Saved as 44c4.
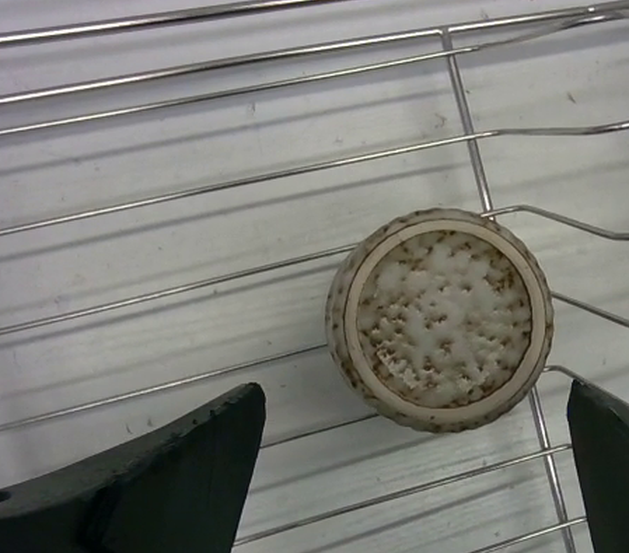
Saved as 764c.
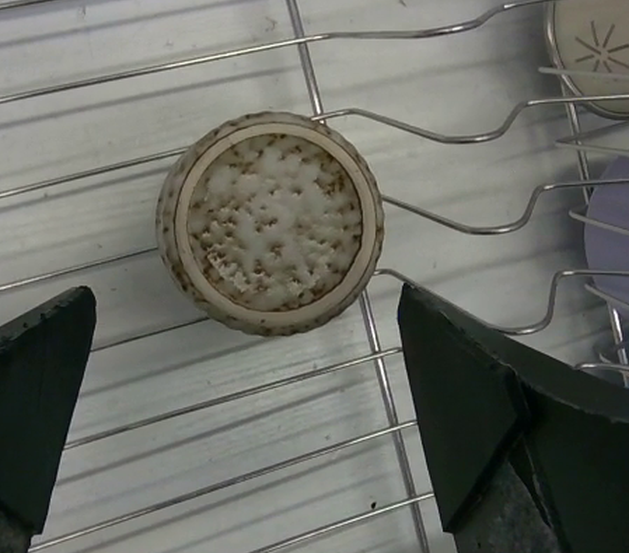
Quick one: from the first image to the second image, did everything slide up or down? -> Up.
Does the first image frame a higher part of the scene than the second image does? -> Yes.
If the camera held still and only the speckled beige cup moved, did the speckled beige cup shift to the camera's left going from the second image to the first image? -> No.
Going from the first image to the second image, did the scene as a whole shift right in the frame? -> No.
